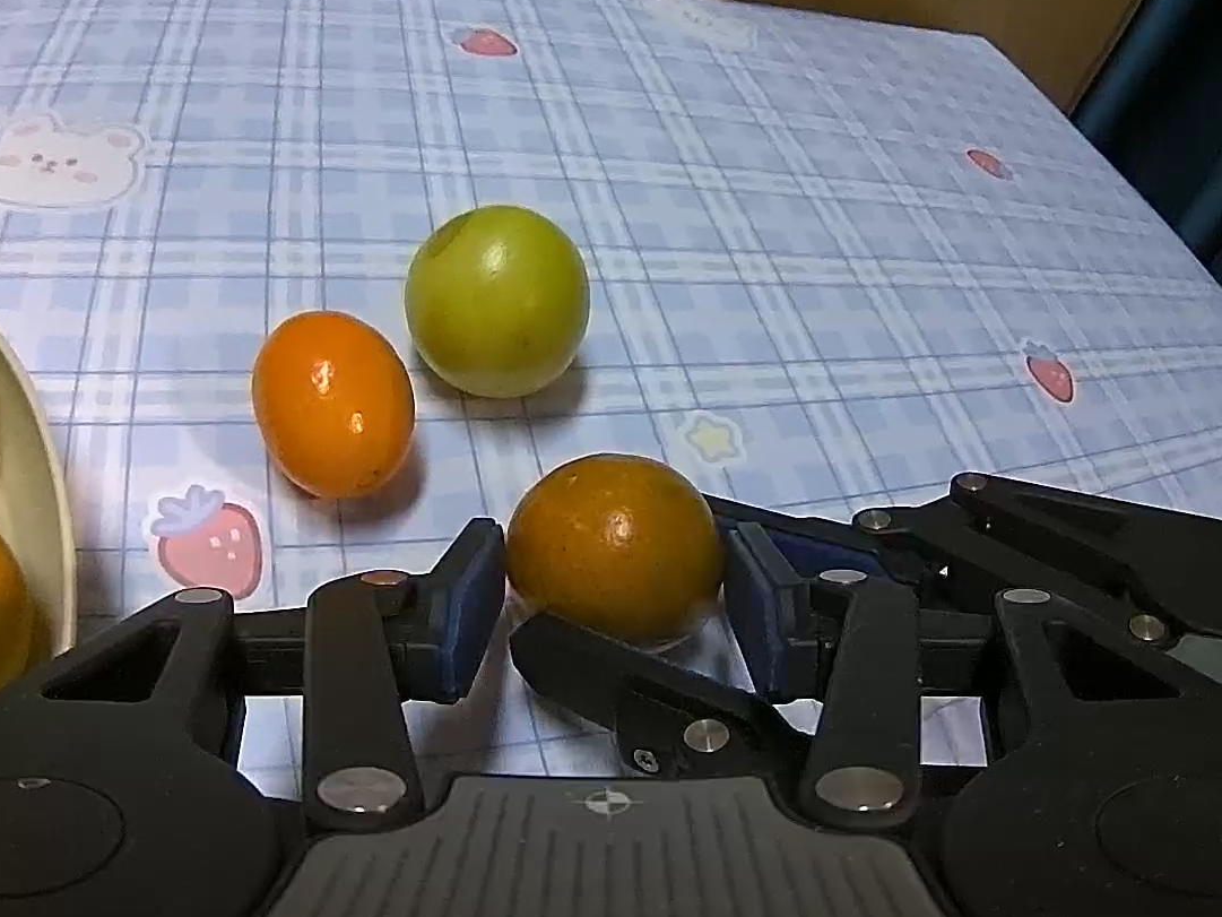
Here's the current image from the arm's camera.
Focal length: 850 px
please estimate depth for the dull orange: 14.4 centimetres.
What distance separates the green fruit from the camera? 19.3 centimetres.
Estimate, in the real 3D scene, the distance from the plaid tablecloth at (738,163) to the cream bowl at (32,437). 27.5 centimetres.
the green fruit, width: 4.6 centimetres.
